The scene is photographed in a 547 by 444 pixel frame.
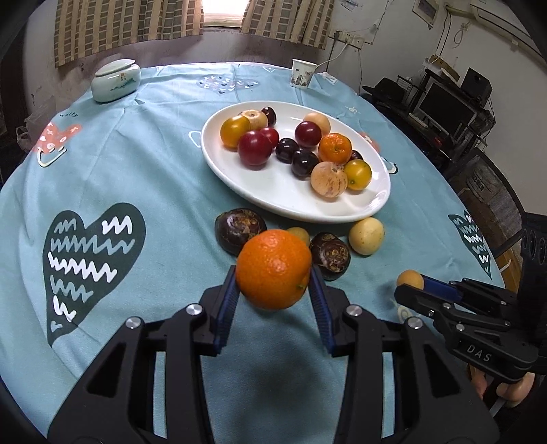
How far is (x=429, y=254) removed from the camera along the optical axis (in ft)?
0.736

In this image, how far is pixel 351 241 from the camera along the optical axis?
198mm

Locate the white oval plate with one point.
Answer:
(274, 202)

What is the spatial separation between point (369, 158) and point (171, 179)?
28.0cm

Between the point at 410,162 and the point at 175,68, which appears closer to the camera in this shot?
the point at 410,162

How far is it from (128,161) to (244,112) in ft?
0.575

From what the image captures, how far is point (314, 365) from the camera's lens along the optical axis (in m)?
0.130

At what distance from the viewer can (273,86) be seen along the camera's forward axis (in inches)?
18.80

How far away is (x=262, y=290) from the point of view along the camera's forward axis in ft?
0.315

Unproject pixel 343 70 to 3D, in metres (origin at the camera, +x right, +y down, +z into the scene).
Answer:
(0.455, -0.942, 1.061)

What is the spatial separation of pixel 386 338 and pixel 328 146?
0.787ft

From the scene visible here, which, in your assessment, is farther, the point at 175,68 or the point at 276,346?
the point at 175,68

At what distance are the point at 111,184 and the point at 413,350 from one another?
0.960 feet

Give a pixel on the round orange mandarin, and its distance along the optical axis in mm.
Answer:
[274, 269], 97 mm

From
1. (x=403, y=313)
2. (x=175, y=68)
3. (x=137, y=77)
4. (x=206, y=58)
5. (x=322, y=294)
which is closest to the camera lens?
(x=322, y=294)

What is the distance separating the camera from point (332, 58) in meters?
0.984

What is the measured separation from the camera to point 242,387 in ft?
0.366

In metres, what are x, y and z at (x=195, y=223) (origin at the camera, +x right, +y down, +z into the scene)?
(-0.073, 0.007, 0.188)

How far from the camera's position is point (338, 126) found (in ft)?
1.081
